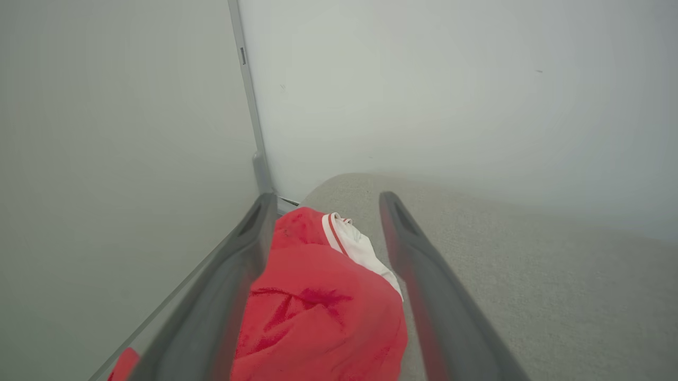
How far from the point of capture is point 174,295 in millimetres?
578

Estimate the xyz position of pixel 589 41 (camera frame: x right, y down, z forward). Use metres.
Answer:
(0.366, -0.206, 0.353)

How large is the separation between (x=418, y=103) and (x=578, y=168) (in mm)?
306

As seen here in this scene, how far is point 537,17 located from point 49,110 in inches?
27.74

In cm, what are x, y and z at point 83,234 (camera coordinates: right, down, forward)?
(-40.3, 8.3, 39.4)

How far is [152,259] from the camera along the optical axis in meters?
0.517

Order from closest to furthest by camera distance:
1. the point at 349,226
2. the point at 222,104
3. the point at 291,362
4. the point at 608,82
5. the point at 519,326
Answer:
1. the point at 291,362
2. the point at 519,326
3. the point at 349,226
4. the point at 608,82
5. the point at 222,104

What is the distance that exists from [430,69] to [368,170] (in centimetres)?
27.2

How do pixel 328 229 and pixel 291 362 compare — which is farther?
pixel 328 229

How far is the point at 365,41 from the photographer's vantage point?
501 mm

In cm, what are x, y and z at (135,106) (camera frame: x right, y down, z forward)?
(-34.6, -13.1, 43.4)

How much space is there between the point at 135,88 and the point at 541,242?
2.122ft

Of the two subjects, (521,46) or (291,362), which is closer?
(291,362)

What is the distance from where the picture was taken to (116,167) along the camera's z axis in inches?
16.69

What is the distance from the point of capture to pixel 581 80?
379 millimetres

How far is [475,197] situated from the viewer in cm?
38.9

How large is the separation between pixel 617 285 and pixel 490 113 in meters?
0.316

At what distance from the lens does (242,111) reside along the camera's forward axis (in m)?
0.675

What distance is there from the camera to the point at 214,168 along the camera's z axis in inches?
24.63

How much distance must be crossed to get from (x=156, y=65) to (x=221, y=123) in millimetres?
185

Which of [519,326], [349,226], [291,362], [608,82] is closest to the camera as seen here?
[291,362]

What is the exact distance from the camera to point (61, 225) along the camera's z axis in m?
0.365

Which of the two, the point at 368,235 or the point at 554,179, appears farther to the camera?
the point at 554,179
